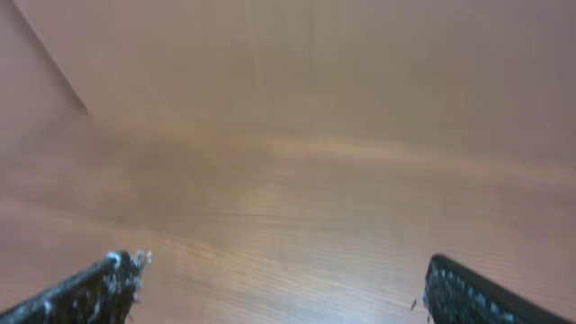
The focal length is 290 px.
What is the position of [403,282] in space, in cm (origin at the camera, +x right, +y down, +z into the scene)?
(20.8, 21.4, 51.2)

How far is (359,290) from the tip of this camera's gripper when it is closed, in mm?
478

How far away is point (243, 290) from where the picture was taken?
53.5cm

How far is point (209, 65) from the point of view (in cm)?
74.3

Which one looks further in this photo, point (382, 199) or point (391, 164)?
point (391, 164)

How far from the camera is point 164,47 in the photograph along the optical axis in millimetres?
745

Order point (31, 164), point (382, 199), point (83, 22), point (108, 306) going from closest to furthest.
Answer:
point (108, 306)
point (382, 199)
point (83, 22)
point (31, 164)

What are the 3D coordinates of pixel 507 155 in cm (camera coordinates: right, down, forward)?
(51.5, -1.2, 67.3)

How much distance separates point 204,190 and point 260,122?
245 millimetres

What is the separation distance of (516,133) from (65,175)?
1.153m

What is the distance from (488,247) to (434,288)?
1.876ft

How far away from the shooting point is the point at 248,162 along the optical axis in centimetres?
77.7

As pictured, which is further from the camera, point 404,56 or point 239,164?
point 239,164

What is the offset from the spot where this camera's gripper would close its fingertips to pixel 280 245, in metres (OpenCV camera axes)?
(-0.010, 0.137, 0.497)

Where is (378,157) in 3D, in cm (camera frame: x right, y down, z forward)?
(23.3, -0.6, 73.4)

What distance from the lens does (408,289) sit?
1.649 feet

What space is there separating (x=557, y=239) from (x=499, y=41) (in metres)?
0.379

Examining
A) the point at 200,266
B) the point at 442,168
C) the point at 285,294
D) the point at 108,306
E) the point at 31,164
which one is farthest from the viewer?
the point at 31,164

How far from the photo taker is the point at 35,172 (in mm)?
852

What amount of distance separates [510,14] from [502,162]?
0.336 meters

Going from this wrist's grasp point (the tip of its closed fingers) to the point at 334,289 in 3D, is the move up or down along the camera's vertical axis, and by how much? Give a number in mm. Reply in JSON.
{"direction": "down", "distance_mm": 194}

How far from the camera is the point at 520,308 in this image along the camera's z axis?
6.1 centimetres

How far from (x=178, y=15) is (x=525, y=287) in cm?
86.9

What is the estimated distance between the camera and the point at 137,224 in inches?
26.42

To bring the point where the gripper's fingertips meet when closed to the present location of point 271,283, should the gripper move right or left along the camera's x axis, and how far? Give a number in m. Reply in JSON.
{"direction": "left", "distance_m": 0.026}

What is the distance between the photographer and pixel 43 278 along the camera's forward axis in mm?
600

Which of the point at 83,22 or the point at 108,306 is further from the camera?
the point at 83,22
